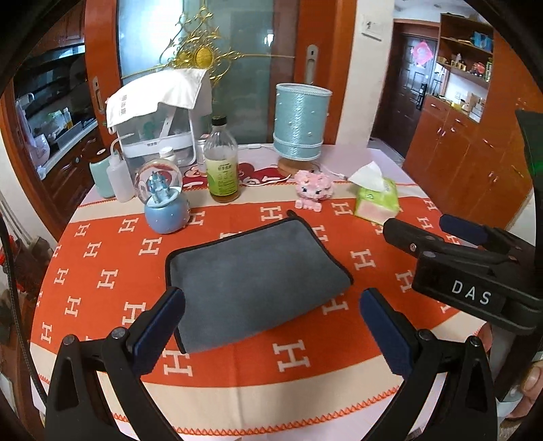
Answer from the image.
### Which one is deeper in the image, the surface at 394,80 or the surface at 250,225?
surface at 394,80

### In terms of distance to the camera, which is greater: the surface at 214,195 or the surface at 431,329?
surface at 214,195

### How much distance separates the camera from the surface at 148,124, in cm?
50.0

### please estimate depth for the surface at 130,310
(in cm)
28.8

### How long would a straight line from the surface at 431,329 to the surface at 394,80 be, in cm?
342.2

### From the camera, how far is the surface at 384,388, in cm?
21.9

